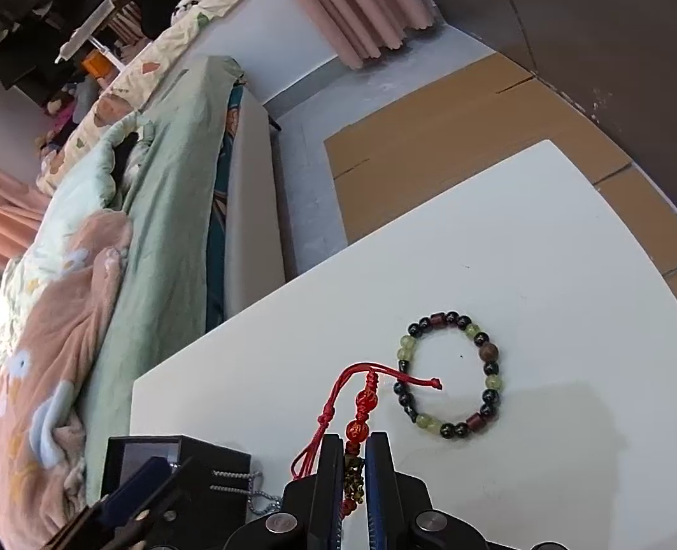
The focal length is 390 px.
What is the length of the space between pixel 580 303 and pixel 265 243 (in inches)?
29.54

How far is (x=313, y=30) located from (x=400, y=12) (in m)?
0.35

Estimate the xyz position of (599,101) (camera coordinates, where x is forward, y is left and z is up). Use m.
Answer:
(0.650, -0.544, 0.405)

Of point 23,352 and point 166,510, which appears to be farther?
point 23,352

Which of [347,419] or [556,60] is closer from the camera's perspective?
[347,419]

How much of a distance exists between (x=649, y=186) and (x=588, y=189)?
0.62m

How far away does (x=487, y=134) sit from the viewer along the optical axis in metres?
0.89

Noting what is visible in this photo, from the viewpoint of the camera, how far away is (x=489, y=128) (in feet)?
2.96

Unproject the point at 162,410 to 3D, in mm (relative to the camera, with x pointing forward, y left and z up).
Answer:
(315, 161, -116)

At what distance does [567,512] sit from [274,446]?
0.18 meters

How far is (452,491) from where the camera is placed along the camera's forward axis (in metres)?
0.16

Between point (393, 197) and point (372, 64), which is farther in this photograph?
point (372, 64)

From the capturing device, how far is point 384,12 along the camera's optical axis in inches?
47.80

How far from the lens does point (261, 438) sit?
237 millimetres

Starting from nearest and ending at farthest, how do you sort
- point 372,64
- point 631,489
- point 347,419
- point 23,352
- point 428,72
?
point 631,489, point 347,419, point 23,352, point 428,72, point 372,64

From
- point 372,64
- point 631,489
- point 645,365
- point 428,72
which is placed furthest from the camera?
point 372,64

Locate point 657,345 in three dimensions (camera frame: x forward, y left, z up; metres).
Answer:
(0.133, -0.145, -0.025)

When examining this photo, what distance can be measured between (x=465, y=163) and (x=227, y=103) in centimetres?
72.6

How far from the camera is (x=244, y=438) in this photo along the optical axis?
0.24 metres

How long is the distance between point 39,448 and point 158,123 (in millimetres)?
928

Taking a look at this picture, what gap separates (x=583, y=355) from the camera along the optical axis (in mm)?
154

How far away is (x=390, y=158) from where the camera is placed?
3.425ft

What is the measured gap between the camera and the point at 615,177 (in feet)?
2.10
